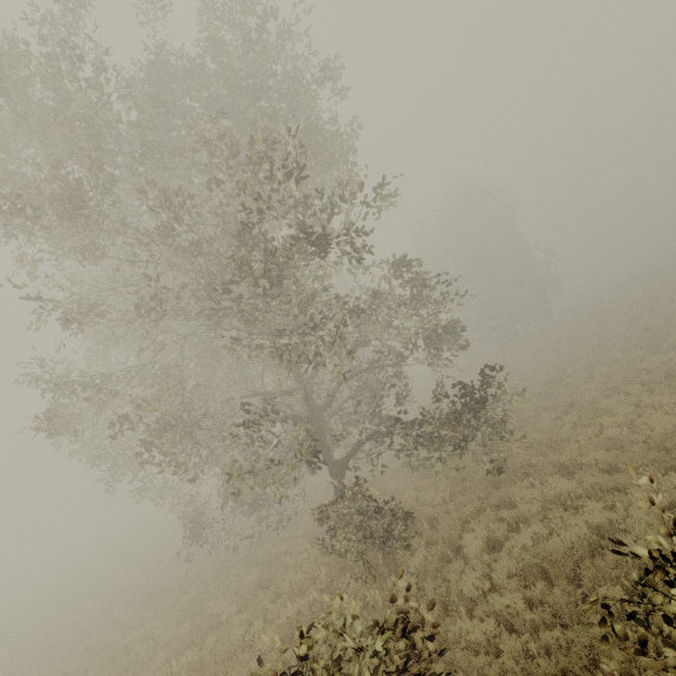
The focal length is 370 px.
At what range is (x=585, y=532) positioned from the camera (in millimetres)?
7186

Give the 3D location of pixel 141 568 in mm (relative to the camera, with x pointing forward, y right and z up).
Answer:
(21553, -11291, -13242)

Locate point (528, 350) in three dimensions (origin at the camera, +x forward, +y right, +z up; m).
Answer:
(30.30, 15.48, -1.04)

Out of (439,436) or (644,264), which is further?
(644,264)

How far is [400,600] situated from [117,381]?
12.4m

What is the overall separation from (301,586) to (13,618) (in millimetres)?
25772

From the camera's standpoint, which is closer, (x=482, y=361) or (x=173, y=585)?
(x=173, y=585)

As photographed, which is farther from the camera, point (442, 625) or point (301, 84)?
point (301, 84)

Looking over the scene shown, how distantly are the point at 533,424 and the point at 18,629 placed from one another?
29008 millimetres

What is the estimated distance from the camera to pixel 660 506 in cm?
362

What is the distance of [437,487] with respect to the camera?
13.4 m

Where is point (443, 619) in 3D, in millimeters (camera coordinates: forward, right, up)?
(7591, 2142, -5706)

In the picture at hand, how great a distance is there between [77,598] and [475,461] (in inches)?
976

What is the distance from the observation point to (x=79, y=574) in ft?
93.1

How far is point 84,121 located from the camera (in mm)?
8951

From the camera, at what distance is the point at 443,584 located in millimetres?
7693

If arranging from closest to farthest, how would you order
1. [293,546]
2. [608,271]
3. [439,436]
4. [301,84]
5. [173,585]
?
[439,436]
[301,84]
[293,546]
[173,585]
[608,271]

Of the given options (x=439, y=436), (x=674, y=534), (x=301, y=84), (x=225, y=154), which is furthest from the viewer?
(x=301, y=84)

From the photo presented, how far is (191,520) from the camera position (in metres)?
14.9
